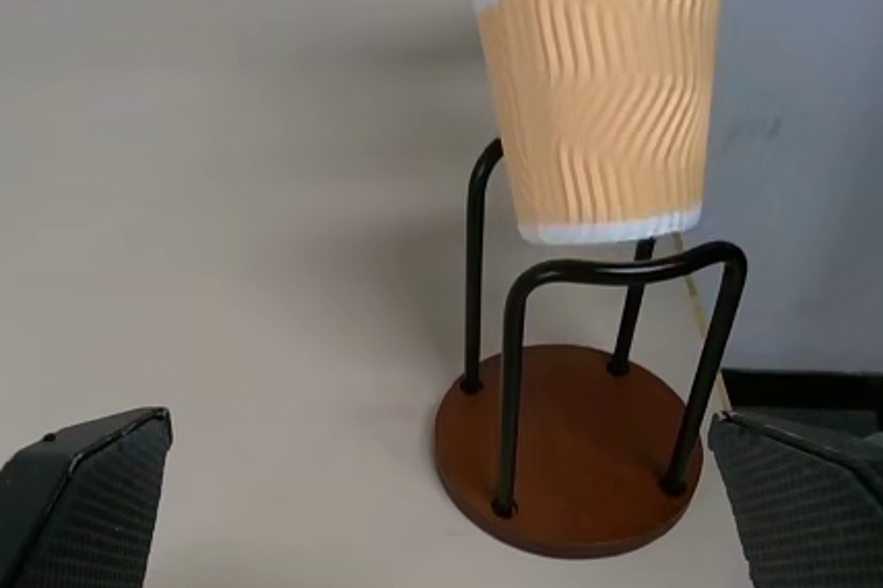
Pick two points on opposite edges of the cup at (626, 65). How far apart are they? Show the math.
True size ≈ 6.4 cm
Edges: (492, 84), (715, 53)
Size in the image = √((715 - 492)² + (84 - 53)²) = 225 px
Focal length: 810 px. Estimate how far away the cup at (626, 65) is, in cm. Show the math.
Depth = focal length · true size / size in the image = 810 · 6.4 / 225 = 23.0 cm
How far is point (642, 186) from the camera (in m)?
0.24
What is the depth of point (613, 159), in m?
0.24
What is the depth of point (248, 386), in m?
0.36
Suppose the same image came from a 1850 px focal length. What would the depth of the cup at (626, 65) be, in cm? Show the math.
Depth = focal length · true size / size in the image = 1850 · 6.4 / 225 = 52.6 cm
